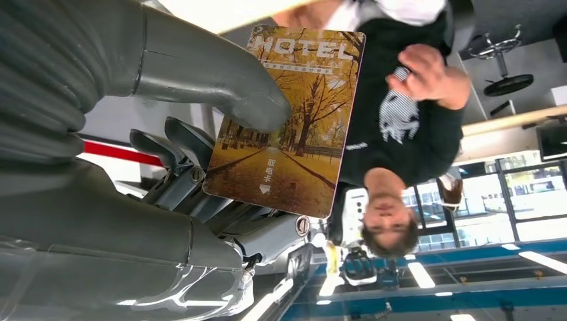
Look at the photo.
[request] Depth estimate for pixel (352,189), please.
[reply] 193 cm
[request] Please determine how far apart pixel (359,247) and pixel (352,189) are.
[reply] 41 cm
[request] What's the depth to pixel (359,247)?
[reply] 198 cm
